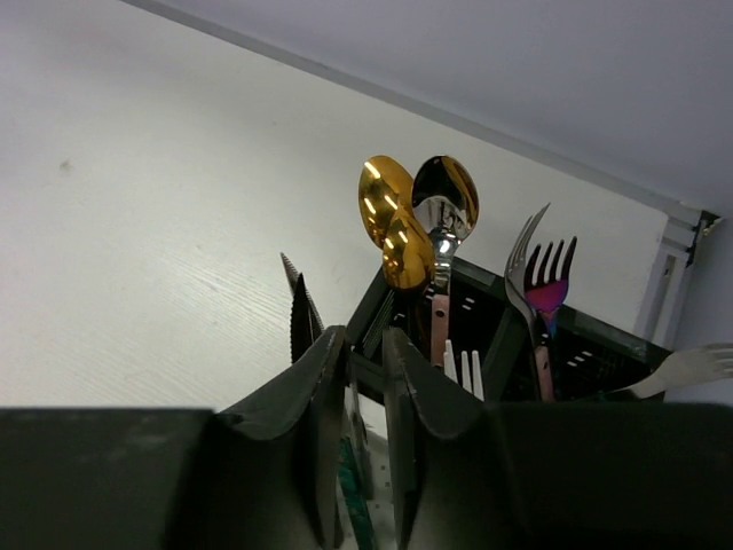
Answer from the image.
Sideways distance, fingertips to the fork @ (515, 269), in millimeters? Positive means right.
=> 91
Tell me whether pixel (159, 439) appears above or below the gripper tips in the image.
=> Below.
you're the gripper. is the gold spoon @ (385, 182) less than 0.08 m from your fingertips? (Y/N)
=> N.
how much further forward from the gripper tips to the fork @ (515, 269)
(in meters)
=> 0.096
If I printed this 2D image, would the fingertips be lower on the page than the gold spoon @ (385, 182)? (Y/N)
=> Y.
